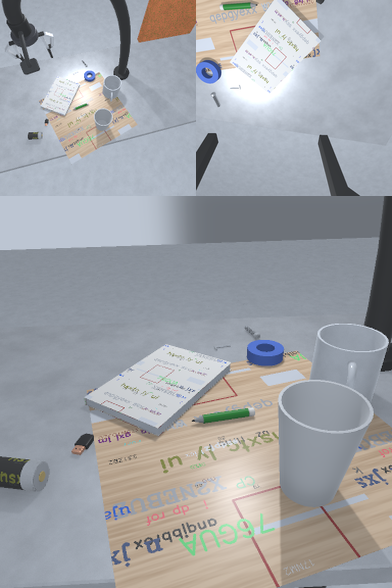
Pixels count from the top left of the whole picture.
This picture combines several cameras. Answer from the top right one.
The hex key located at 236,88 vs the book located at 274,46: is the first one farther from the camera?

yep

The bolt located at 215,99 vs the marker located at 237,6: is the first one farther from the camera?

yep

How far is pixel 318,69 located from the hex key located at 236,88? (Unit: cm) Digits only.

24.2

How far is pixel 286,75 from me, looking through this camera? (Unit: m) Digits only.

0.435

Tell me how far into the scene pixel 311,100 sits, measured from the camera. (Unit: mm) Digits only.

485

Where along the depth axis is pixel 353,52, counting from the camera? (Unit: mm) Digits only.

411

